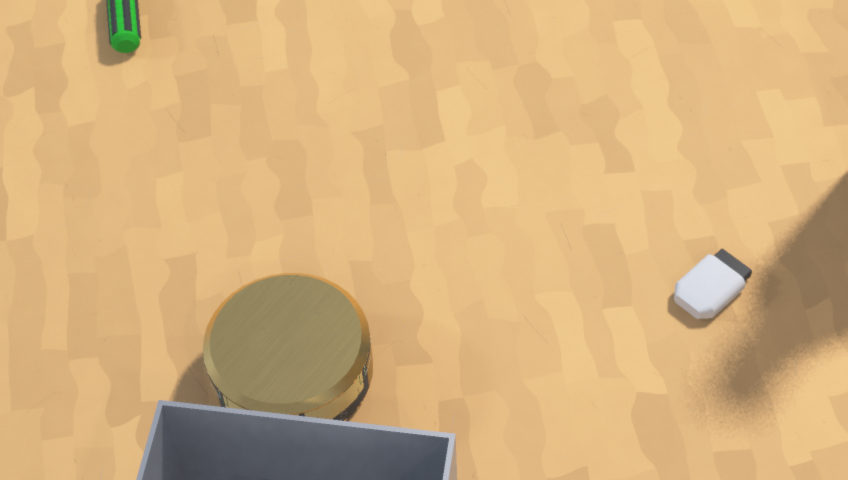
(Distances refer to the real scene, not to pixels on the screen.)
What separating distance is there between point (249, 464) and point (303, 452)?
0.114ft

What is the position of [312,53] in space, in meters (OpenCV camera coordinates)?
(-0.067, -0.113, 0.976)

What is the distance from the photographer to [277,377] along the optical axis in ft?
2.63

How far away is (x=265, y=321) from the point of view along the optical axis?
0.82 metres

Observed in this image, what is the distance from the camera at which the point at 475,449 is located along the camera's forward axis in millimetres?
815

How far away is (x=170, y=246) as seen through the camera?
0.90 meters

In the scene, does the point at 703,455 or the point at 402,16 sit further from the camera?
the point at 402,16

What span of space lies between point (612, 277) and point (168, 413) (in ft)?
0.84

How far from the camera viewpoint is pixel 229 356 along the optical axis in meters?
0.81

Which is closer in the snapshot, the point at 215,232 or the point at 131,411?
the point at 131,411

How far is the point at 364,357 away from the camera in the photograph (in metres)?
0.81

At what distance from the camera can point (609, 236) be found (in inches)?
35.00

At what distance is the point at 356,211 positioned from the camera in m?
0.91

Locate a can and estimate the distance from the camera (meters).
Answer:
(289, 348), 0.812 meters

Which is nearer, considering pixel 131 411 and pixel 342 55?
pixel 131 411

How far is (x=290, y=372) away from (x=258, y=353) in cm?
2.0

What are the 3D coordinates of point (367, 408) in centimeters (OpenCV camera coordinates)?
(-2.9, 8.7, 83.1)

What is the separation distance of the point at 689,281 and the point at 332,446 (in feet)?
0.72
